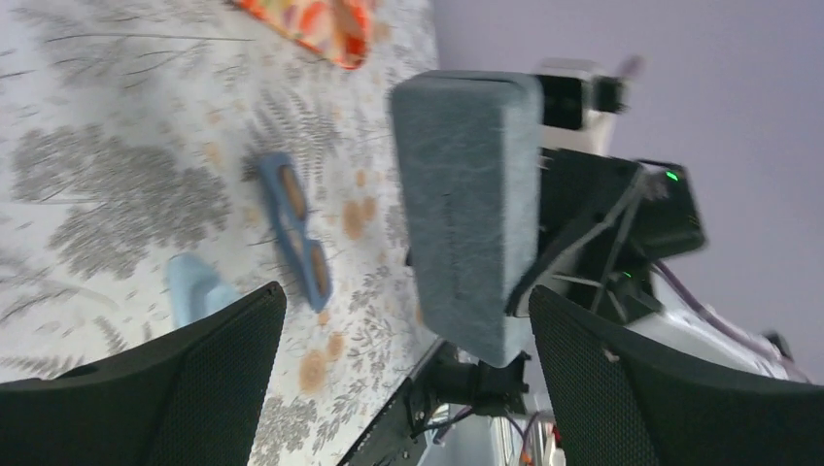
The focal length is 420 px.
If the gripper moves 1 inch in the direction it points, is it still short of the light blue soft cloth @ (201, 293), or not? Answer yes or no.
Yes
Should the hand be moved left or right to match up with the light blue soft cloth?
Left
